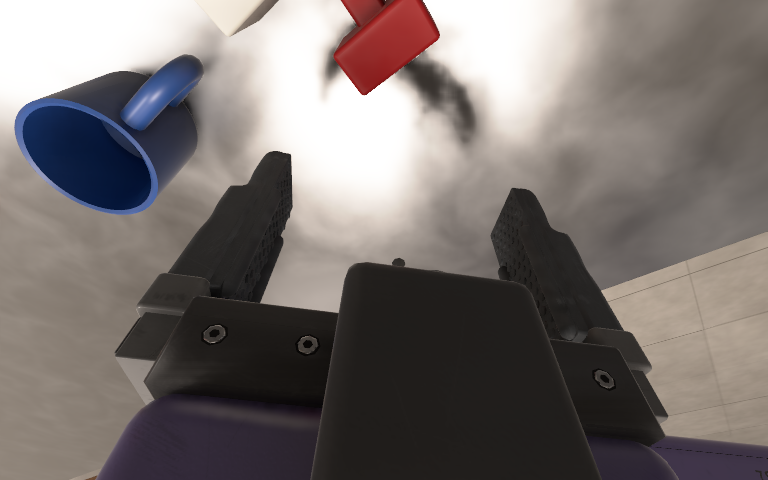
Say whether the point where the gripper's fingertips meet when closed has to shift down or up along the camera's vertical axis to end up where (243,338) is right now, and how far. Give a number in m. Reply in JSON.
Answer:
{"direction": "down", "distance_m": 0.038}

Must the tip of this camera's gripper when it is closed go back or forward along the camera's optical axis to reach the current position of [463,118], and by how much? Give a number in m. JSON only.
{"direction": "forward", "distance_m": 0.041}

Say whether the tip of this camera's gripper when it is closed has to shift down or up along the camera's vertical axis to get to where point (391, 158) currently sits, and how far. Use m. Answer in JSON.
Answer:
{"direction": "up", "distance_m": 0.031}

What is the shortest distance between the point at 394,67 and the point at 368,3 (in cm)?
2.7

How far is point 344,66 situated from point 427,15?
37 mm

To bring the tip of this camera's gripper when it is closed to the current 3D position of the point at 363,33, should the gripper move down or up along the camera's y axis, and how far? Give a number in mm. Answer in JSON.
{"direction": "up", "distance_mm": 62}

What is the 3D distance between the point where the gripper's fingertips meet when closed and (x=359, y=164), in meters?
0.071

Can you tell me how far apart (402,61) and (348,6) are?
3.2 centimetres

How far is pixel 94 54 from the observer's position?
18.2 centimetres

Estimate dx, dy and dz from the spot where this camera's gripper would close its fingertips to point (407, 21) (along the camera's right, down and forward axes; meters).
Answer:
(0.003, -0.064, -0.024)

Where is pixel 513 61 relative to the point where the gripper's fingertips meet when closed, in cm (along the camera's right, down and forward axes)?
(6.0, -7.2, 2.1)

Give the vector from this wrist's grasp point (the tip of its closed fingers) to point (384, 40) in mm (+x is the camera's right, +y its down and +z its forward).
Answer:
(-6, -60, -20)

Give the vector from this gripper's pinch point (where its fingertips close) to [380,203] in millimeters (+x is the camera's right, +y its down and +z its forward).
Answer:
(-9, -6, 80)

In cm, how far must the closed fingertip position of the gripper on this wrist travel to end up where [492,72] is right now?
8.8

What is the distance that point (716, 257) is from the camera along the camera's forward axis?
1.474 meters

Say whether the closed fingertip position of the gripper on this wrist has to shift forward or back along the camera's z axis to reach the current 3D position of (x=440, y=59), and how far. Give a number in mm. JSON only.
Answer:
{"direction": "forward", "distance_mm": 21}

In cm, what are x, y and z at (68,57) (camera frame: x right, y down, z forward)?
(-16.7, -9.6, 18.4)

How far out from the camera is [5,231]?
266mm

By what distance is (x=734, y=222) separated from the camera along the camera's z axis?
238 millimetres

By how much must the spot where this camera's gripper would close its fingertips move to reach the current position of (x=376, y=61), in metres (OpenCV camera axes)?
(-0.010, -0.054, -0.015)
